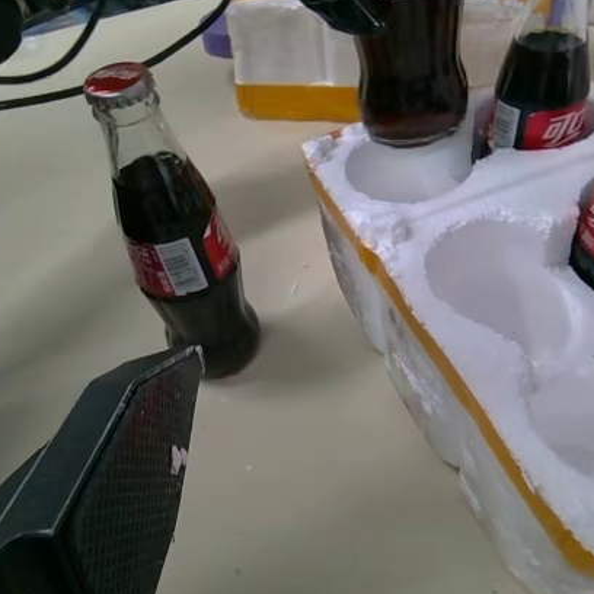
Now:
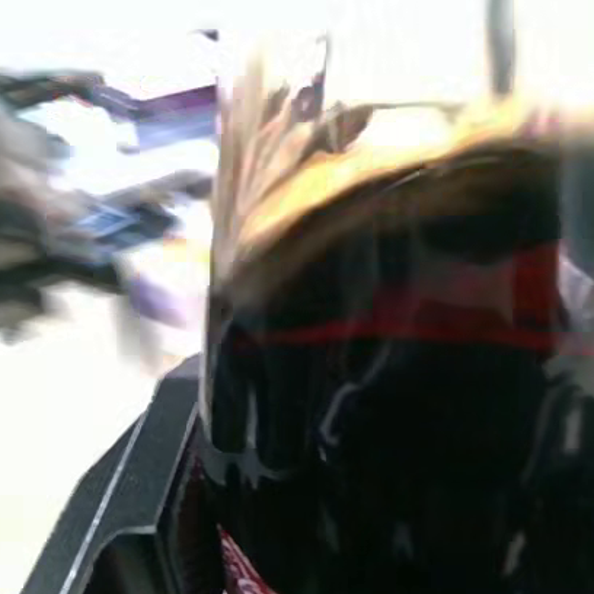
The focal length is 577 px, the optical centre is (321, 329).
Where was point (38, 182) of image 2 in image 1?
out of view
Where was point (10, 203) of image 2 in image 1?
out of view
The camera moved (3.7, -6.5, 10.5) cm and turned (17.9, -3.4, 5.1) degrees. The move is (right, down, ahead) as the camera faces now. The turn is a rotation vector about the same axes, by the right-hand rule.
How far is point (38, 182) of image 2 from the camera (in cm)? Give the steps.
Match in image 1: out of view, so can't triangulate
Estimated depth ≈ 21.2 cm
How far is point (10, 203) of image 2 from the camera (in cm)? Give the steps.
Match in image 1: out of view, so can't triangulate
Estimated depth ≈ 20.9 cm
